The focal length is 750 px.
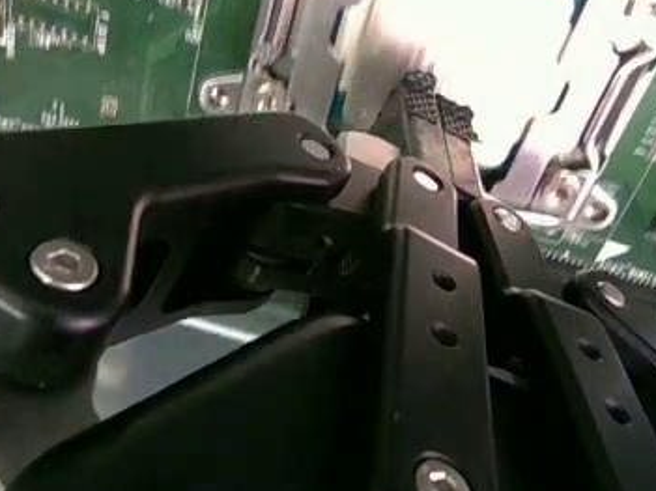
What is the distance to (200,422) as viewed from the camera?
7.0 cm

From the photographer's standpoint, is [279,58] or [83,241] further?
[279,58]

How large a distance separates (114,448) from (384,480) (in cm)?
2.2

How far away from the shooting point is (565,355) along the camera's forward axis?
0.293ft

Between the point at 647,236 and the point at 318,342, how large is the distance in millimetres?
124

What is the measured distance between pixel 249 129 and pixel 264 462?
0.176 ft

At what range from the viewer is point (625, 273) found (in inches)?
7.32

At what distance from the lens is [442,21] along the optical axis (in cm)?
14.6

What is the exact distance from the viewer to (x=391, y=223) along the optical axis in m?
0.103

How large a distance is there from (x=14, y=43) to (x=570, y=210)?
0.136 meters

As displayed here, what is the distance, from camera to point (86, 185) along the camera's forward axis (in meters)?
0.083

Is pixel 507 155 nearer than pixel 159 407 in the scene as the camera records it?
No

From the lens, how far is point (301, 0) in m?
0.151

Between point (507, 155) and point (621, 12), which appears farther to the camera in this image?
point (507, 155)

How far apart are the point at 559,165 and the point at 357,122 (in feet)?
0.152

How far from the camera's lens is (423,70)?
0.502ft

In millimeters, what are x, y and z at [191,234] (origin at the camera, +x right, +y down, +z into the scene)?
(-17, -2, 97)

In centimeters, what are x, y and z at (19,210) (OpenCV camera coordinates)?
(-3.1, -0.4, 7.6)

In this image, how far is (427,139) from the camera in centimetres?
13.6

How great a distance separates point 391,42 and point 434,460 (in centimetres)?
10.4

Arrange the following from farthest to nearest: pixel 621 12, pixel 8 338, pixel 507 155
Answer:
pixel 507 155 → pixel 621 12 → pixel 8 338

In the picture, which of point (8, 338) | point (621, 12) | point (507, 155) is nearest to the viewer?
point (8, 338)

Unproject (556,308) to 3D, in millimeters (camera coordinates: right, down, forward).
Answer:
(31, 8, 99)
